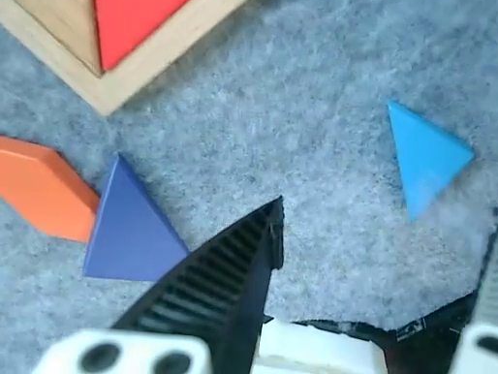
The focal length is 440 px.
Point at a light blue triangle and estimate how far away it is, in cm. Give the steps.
Position in the image: (425, 155)
Edge pixels: (398, 161), (471, 147)
Span in the image = √((471 - 398)² + (161 - 147)²) = 74 px
Actual span ≈ 2.5 cm
Depth = focal length × actual span / span in the image = 440 × 2.5 / 74 = 14.9 cm
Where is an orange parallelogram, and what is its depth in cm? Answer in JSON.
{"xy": [39, 186], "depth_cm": 15.7}
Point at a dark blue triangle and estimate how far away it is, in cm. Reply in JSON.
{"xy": [131, 224], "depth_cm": 16.3}
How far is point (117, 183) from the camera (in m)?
0.156
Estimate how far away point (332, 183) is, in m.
0.161
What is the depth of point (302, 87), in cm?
14.4
